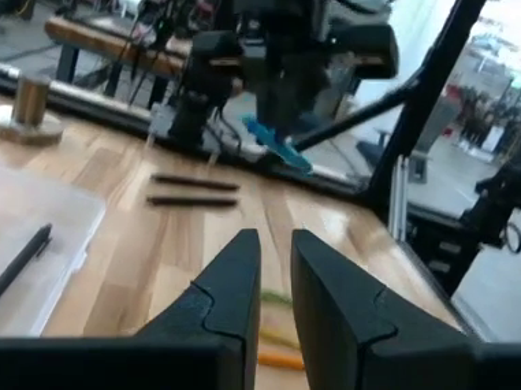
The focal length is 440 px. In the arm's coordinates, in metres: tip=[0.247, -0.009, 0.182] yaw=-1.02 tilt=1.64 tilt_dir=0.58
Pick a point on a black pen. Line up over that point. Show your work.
Black pen: pixel (32, 249)
Going straight down, the gripper lands: below the image
Error right in the image ≈ -0.141 m
Error up in the image ≈ 0.238 m
Image right, in the arm's axes = (cos(yaw), sin(yaw)) = (cos(-1.02), sin(-1.02)) = (0.523, -0.852)
Image up, in the arm's axes = (-sin(yaw), cos(yaw)) = (0.852, 0.523)
Move = error right × image right + error up × image up = -0.141 × (0.523, -0.852) + 0.238 × (0.852, 0.523) = (0.129, 0.245) m
New position = tip + move = (0.247, -0.009) + (0.129, 0.245) = (0.376, 0.236) m
Length of the move = √(0.129² + 0.245²) = 0.277 m
Lined up to begin with (within 0.02 m)? 0.277 ≥ 0.02, so no
